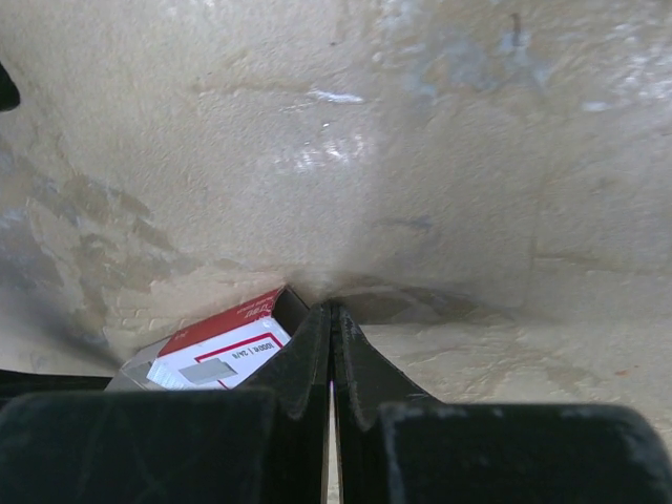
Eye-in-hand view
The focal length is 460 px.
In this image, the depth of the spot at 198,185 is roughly 13 centimetres.
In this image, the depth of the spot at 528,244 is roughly 11 centimetres.
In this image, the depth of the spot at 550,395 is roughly 14 centimetres.
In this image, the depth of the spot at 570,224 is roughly 11 centimetres.
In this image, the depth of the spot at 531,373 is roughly 14 centimetres.
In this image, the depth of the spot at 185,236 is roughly 15 centimetres.
